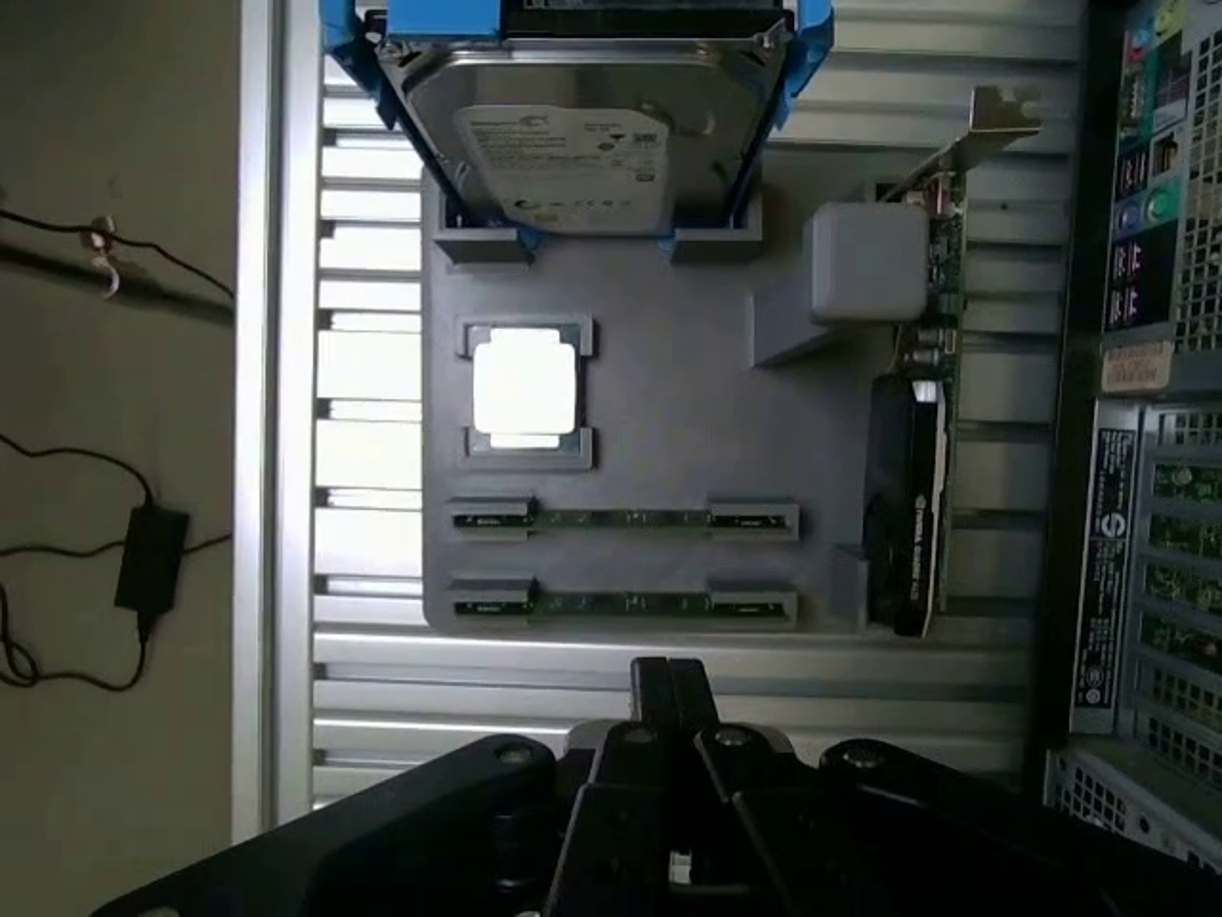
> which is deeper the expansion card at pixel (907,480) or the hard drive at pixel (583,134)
expansion card
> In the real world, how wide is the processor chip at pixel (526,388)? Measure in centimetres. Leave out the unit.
4.2
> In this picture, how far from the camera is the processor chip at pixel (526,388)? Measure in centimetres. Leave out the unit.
31.2
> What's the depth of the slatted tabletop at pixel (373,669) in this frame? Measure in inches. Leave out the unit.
13.5
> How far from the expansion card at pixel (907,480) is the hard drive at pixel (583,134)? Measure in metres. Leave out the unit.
0.153
